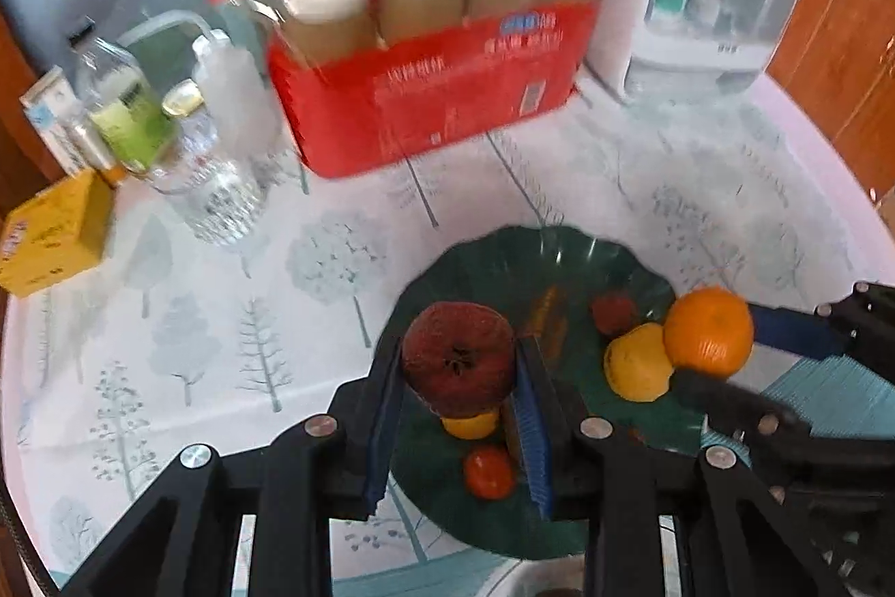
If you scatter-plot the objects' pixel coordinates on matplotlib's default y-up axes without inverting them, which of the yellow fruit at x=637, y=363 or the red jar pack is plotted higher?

the yellow fruit

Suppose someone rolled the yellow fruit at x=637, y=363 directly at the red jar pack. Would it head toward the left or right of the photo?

left

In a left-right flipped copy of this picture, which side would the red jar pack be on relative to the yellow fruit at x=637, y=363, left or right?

right

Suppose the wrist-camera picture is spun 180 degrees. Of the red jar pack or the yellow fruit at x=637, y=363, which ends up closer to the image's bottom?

the red jar pack

